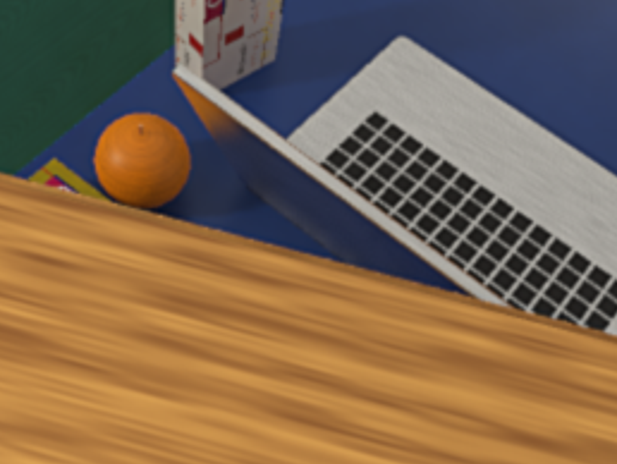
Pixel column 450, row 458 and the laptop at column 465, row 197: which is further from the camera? The laptop at column 465, row 197
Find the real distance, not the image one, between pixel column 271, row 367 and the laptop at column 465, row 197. 47.1 centimetres
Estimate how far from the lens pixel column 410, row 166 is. 67.4 centimetres
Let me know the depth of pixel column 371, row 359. 23.0 centimetres
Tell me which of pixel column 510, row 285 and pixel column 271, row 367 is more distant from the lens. Pixel column 510, row 285
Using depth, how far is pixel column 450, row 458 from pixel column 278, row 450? 4.9 centimetres
